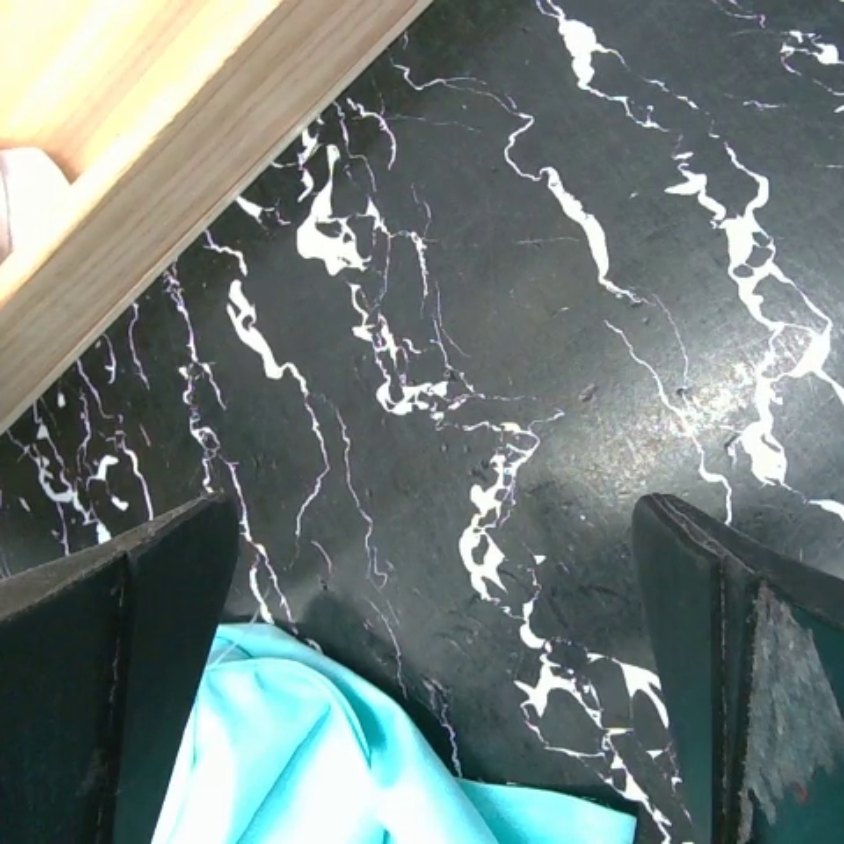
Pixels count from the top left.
In this picture, how far from the camera is the cloth at (298, 755) in cm? Reply in plain English.
The distance from the camera to the cloth at (298, 755) is 25 cm.

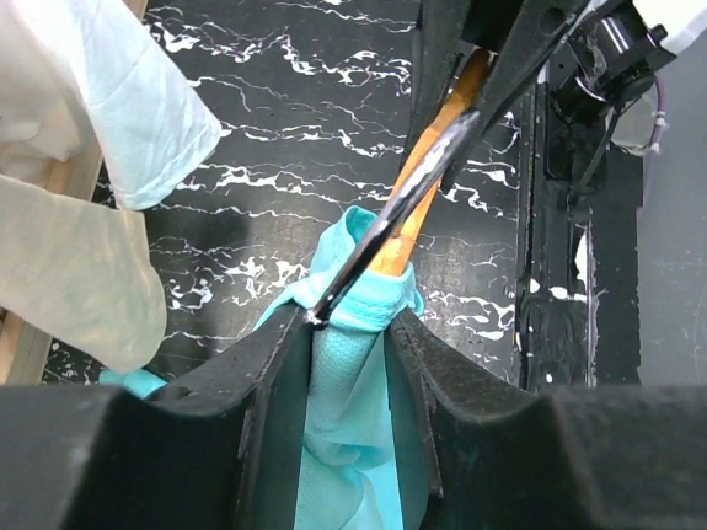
In this picture, how far from the camera is the metal hook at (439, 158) in cm? Reply in plain English.
The distance from the camera to the metal hook is 13 cm.

